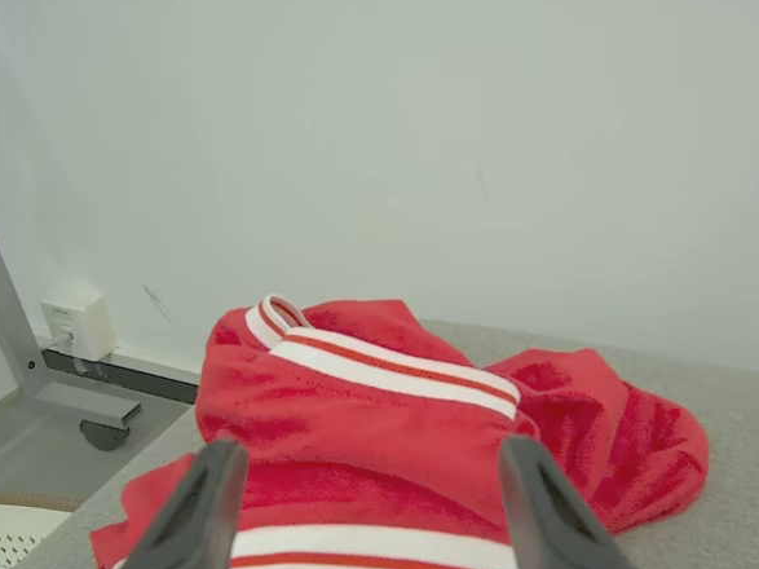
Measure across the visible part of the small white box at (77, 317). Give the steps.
Physical size ~ 10.9 cm
Endpoints: (67, 288), (93, 359)
Apparent size = sqrt((93 - 67)**2 + (359 - 288)**2) = 76 px
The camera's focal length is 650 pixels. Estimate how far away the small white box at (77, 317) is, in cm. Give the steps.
Depth = focal length * physical size / apparent size = 650 * 10.9 / 76 = 93.2 cm
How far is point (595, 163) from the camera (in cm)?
54.8
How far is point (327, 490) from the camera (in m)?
0.185
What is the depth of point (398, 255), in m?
0.677
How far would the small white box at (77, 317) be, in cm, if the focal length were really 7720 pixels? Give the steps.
Depth = focal length * physical size / apparent size = 7720 * 10.9 / 76 = 1107.2 cm
